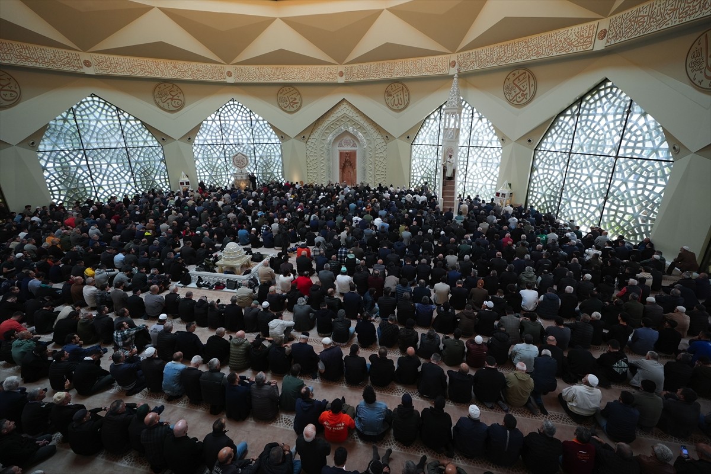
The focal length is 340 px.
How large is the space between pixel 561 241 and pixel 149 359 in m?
9.16

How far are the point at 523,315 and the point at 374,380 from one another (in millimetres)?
3206

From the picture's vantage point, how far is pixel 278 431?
3869 mm

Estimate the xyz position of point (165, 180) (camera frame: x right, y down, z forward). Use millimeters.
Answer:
(-9503, -2832, 16812)

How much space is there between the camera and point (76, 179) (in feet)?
46.8

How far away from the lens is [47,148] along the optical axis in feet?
43.9

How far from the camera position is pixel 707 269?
7664 millimetres

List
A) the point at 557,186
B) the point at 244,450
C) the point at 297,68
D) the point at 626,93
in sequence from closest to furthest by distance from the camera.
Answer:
the point at 244,450
the point at 626,93
the point at 557,186
the point at 297,68

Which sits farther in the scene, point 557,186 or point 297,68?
point 297,68

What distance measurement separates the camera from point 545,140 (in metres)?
12.5

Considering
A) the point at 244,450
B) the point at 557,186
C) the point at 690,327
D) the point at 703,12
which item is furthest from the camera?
the point at 557,186

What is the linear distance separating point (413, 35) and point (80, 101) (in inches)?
550

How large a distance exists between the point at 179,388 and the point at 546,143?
1355 cm

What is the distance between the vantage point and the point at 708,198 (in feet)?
25.1

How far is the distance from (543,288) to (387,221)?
15.2ft

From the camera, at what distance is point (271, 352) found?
453 centimetres

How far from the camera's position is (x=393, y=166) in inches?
703

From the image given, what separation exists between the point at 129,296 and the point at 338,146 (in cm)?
1414

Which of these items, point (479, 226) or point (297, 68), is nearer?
point (479, 226)

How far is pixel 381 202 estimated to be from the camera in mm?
12461

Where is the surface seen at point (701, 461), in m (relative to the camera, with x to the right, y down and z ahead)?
(2.97, 1.92, 2.88)

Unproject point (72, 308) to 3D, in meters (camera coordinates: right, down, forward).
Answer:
(-4.75, 1.20, 5.64)

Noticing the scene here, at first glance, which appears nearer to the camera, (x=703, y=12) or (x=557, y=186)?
(x=703, y=12)
